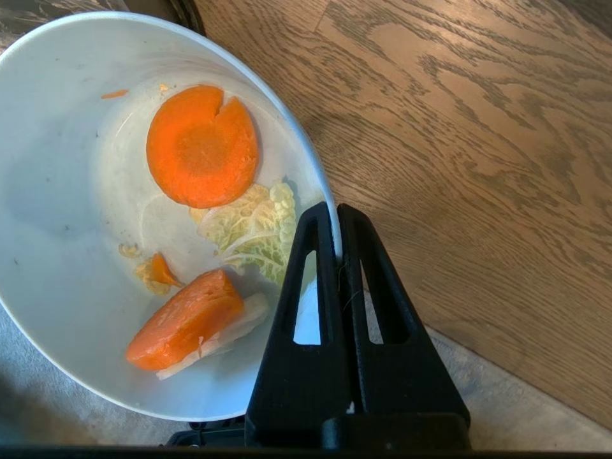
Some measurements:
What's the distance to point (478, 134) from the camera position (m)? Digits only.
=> 0.508
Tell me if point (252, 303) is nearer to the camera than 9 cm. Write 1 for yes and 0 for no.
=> 0
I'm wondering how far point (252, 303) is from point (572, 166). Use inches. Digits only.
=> 20.1
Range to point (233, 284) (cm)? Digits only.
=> 15.6
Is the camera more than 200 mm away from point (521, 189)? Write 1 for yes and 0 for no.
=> 1
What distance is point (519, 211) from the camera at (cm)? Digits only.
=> 54.1
